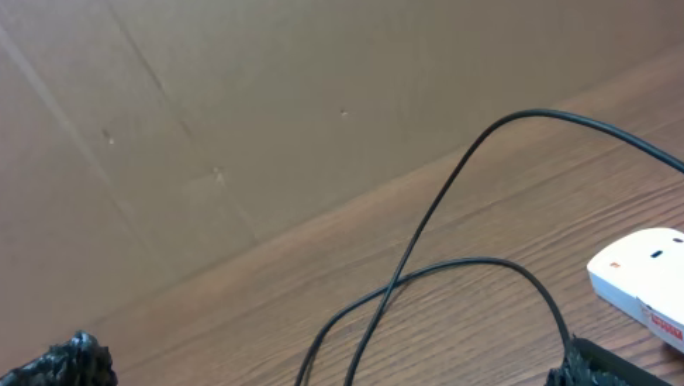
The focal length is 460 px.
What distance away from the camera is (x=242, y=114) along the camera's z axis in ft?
1.949

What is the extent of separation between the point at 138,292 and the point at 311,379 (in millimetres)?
416

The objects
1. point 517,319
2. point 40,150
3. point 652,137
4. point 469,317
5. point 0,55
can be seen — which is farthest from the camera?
point 40,150

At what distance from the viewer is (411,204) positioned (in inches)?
21.52

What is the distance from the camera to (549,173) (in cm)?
46.6

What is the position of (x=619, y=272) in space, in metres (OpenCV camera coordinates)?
(0.179, 0.051, 0.292)

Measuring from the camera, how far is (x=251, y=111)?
1.945 ft

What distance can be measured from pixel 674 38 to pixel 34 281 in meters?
0.945

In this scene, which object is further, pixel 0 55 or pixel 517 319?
pixel 0 55

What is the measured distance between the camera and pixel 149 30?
555mm

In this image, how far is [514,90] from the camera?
59.3 cm

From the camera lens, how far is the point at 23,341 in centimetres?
70.7

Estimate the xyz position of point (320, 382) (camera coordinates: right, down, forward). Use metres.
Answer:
(-0.018, 0.153, 0.369)

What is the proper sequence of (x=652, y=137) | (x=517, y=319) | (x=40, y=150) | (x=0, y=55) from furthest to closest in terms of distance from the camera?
1. (x=40, y=150)
2. (x=0, y=55)
3. (x=652, y=137)
4. (x=517, y=319)

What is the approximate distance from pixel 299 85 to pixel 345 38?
82 millimetres

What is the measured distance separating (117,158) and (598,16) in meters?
0.647

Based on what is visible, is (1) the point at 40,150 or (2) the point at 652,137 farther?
(1) the point at 40,150

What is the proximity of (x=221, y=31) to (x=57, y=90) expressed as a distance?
227mm

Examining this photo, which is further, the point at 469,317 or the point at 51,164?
the point at 51,164

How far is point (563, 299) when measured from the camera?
1.070 ft

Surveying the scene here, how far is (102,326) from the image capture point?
0.680 meters

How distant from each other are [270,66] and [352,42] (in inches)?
4.19

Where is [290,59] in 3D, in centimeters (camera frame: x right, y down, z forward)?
(-6.4, -16.7, 57.1)
